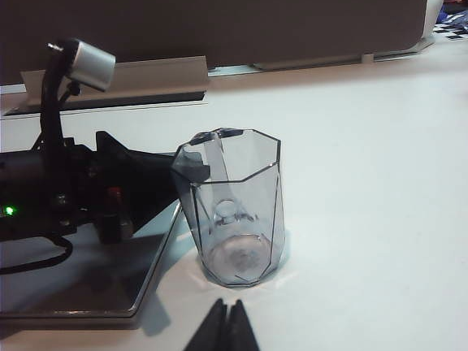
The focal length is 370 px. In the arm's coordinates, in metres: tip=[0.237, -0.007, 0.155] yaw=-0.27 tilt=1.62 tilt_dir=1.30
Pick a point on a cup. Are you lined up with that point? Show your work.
Cup: at (239, 213)
Going straight down, the gripper lands: below the image
Offset right in the image ≈ -0.015 m
Offset up in the image ≈ 0.134 m
Image right, in the arm's axes = (cos(yaw), sin(yaw)) = (cos(-0.27), sin(-0.27)) = (0.964, -0.267)
Image up, in the arm's axes = (-sin(yaw), cos(yaw)) = (0.267, 0.964)
Move = offset right * image right + offset up * image up = -0.015 * (0.964, -0.267) + 0.134 * (0.267, 0.964) = (0.021, 0.133) m
New position = tip + move = (0.237, -0.007) + (0.021, 0.133) = (0.258, 0.126) m
Distance to move = sqrt(0.021^2 + 0.133^2) = 0.135 m
Lined up (within 0.02 m)? 0.135 >= 0.02, so no
